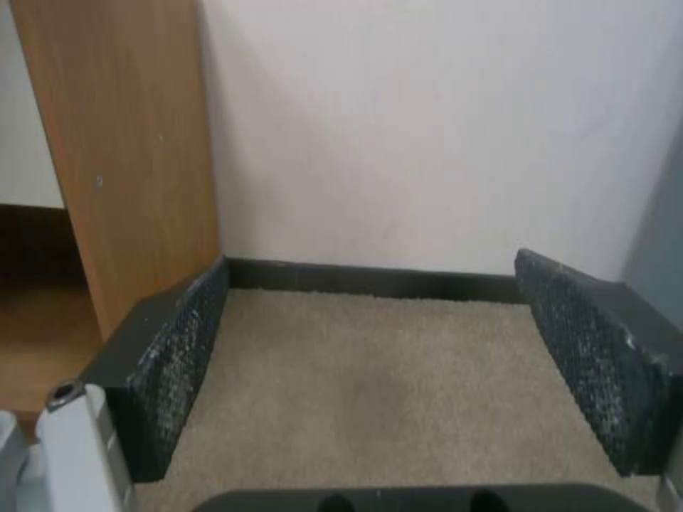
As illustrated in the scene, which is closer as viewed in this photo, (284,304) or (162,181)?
(162,181)

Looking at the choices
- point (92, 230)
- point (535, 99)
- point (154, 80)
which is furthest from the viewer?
point (535, 99)

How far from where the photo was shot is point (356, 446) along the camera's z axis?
0.518 metres

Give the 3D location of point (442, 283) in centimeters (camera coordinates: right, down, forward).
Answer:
(21.4, 4.7, 74.2)

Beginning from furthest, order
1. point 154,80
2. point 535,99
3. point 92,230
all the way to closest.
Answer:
point 535,99
point 154,80
point 92,230

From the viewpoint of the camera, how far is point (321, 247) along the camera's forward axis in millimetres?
720

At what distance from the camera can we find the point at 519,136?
24.78 inches

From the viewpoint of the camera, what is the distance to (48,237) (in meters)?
0.659

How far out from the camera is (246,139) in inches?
24.94

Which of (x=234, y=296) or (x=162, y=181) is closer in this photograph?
(x=162, y=181)

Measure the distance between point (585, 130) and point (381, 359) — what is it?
0.488m

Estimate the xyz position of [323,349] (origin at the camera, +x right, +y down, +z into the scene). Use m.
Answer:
(-0.035, 0.133, 0.643)

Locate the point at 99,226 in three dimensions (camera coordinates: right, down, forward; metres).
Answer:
(-0.251, -0.021, 0.355)

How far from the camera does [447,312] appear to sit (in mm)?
740

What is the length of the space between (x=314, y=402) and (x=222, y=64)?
0.452m

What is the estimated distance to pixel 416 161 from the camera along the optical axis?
647 mm

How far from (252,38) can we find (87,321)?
17.27 inches

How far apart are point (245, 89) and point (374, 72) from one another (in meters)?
0.225

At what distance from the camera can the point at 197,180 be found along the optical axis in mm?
589

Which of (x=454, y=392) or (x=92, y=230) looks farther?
(x=454, y=392)

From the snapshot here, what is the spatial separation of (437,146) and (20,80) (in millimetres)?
565

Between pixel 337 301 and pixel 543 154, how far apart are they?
0.453 metres

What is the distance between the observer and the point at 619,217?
690 mm
